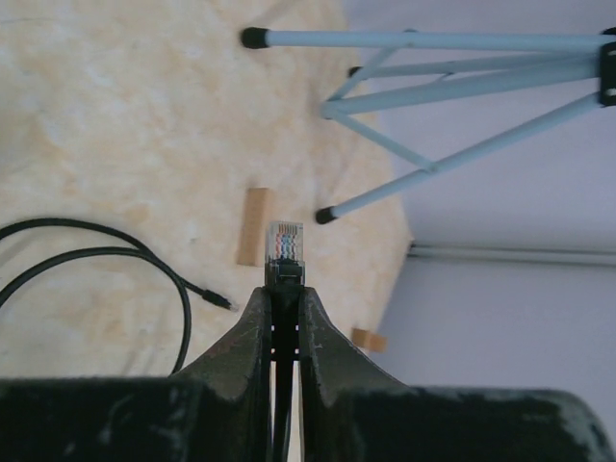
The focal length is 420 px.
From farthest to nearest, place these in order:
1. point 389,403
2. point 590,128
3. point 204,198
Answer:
point 590,128
point 204,198
point 389,403

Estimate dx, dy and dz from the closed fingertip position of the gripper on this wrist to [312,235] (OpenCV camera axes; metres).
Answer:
(0.012, -0.016, 0.362)

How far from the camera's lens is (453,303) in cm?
73.6

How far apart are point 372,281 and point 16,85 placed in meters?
0.53

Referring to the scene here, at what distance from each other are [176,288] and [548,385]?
53.0 cm

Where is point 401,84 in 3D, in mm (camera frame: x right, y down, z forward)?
(126, -198, 563)

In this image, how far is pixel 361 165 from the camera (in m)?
0.62

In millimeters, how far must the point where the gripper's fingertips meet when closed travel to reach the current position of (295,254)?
16

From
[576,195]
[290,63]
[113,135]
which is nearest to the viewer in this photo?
[113,135]

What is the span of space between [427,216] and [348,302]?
29.2 centimetres

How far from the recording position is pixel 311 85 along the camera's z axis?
1.643 feet

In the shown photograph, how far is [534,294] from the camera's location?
2.270ft

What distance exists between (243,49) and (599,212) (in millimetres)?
588

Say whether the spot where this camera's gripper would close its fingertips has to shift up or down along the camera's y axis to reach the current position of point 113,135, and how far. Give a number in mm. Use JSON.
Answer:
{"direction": "up", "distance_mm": 89}

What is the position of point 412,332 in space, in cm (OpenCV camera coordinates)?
(18.0, 17.6, 72.2)

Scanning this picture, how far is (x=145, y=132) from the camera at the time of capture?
0.31 m

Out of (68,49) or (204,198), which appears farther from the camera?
(204,198)

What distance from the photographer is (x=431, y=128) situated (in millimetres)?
673

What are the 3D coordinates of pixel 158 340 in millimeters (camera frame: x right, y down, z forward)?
(-118, 86, 324)

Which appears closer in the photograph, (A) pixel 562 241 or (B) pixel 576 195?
(B) pixel 576 195

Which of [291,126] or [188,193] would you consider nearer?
[188,193]

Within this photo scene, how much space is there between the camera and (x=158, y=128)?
32.0 centimetres

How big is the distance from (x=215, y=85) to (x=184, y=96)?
0.04 metres

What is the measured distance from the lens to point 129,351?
0.997ft

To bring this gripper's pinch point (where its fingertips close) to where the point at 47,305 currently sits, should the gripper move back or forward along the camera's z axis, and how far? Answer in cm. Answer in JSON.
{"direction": "forward", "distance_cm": 10.6}

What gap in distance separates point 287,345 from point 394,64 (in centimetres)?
53.2

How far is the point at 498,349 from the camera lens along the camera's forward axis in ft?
2.11
